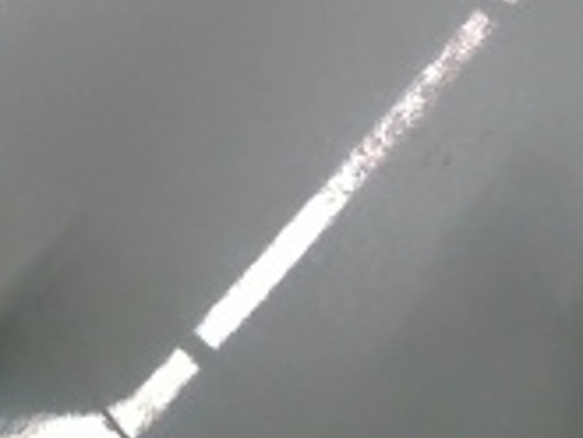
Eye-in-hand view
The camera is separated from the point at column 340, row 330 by 114 mm.
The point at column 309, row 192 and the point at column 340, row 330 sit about 22 mm from each other.
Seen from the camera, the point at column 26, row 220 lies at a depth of 118 mm.
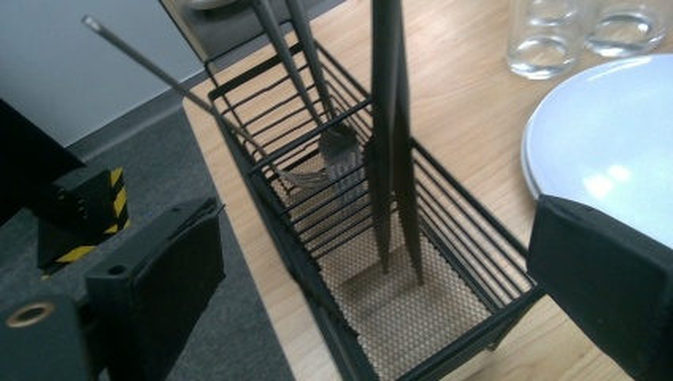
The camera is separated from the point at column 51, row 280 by 1162 mm.
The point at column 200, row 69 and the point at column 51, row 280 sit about 969 mm from each other.
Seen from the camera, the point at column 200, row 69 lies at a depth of 1484 mm.
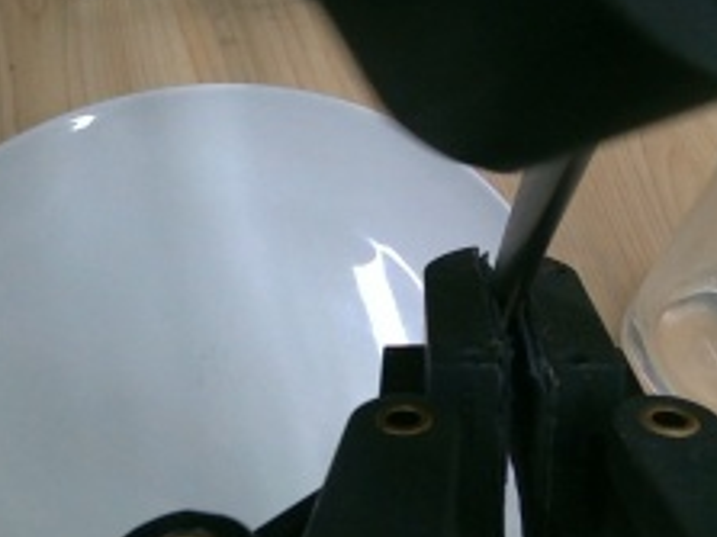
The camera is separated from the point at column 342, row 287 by 225 mm.
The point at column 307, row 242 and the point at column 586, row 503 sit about 167 mm from each other.
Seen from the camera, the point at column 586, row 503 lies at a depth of 76 mm.
